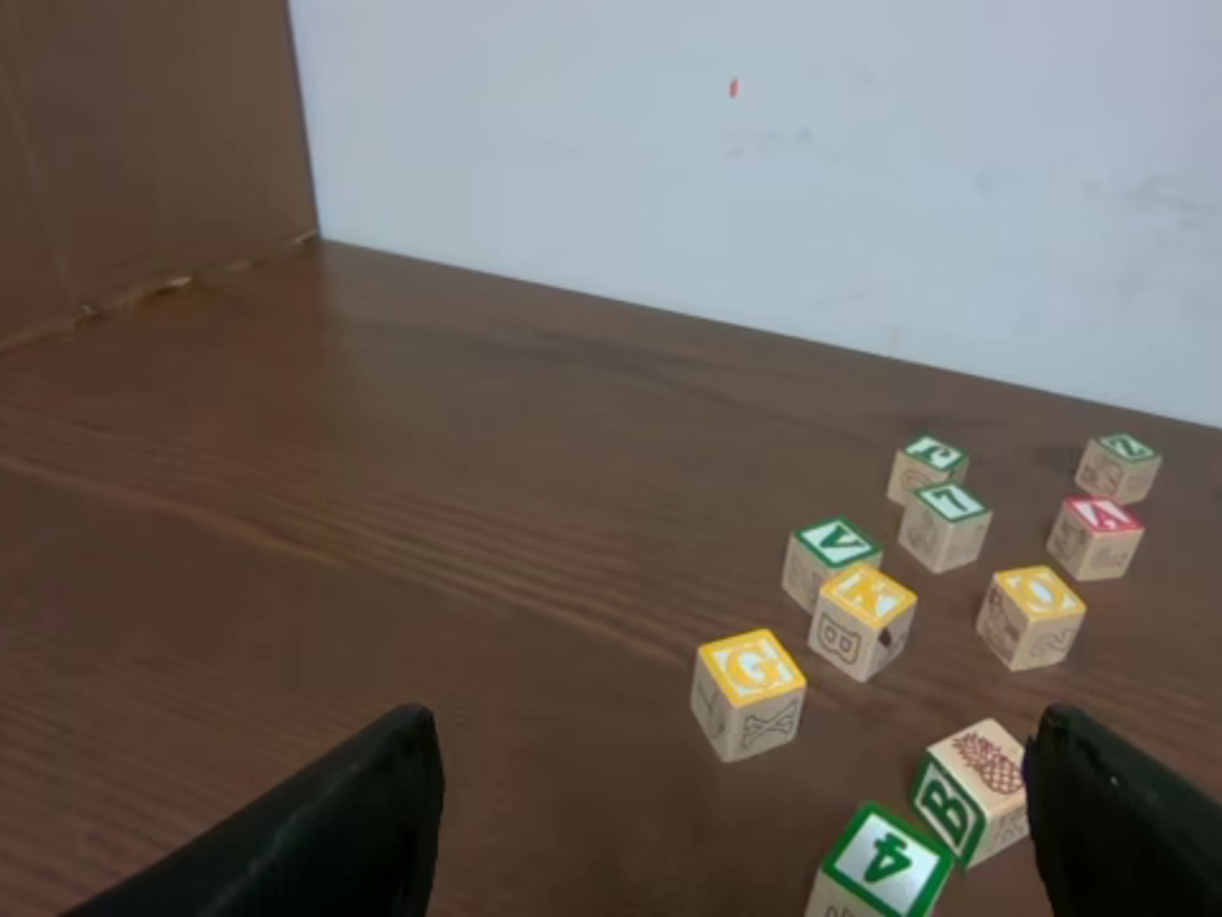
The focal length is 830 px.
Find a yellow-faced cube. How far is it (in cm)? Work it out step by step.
Position in the image: (1032, 615)
Edge pixels: (994, 583), (1066, 655)
Size in the image = √((1066 − 994)² + (655 − 583)²) = 102 px
Actual size ≈ 4.3 cm
Depth = focal length × actual size / size in the image = 830 × 4.3 / 102 = 35.0 cm
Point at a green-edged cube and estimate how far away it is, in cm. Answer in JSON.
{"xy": [968, 798], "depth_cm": 25.6}
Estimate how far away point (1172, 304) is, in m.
0.552
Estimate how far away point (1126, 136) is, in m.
0.513
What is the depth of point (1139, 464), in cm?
45.7
